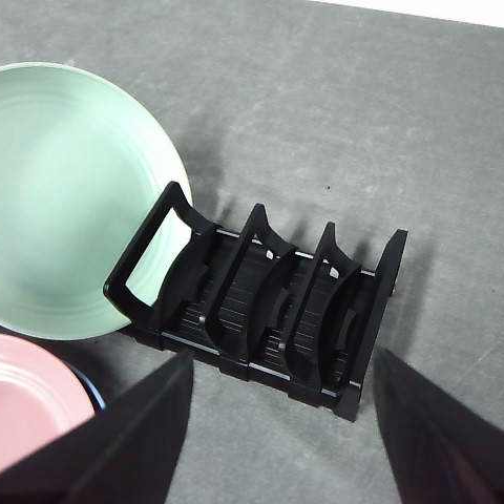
The gripper is lined up with the green plate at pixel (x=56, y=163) once it moves 17.0 cm to the left and 0.3 cm up.
Measured along the approach axis, the fingertips are short of the black plate rack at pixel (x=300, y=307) by 17.0 cm.
The image puts the green plate at a depth of 36.0 cm.
Measured sideways from the fingers, the position of the black plate rack is 1.3 cm to the right.
